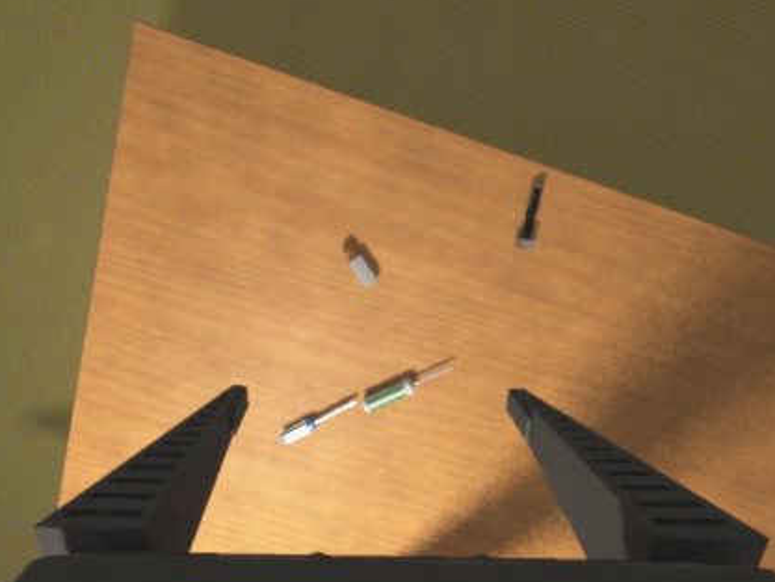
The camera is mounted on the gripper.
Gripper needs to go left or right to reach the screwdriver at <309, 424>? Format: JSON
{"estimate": "left"}
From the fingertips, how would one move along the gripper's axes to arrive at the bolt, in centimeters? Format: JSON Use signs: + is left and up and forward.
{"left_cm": -17.3, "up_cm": 3.5, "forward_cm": 27.0}
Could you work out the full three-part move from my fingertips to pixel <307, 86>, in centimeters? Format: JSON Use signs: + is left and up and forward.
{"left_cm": 5.7, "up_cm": 16.8, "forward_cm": 28.5}
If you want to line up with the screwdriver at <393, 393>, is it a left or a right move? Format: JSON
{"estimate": "right"}
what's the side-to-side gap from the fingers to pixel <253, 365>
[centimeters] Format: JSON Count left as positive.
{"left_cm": 13.0}
